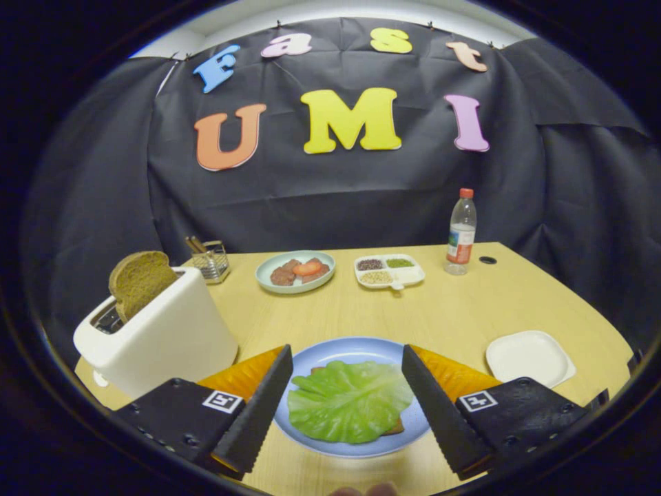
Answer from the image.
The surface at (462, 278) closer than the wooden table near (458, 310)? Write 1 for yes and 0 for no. 0
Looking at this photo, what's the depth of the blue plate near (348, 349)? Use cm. It's 27.5 centimeters away.
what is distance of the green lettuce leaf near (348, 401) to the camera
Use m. 0.177 meters, roughly.
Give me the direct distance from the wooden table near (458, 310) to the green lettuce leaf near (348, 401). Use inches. Estimated: 11.4 inches.
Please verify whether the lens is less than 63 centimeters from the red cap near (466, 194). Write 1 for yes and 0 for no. 1
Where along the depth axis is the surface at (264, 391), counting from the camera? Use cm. Its depth is about 8.1 centimeters.
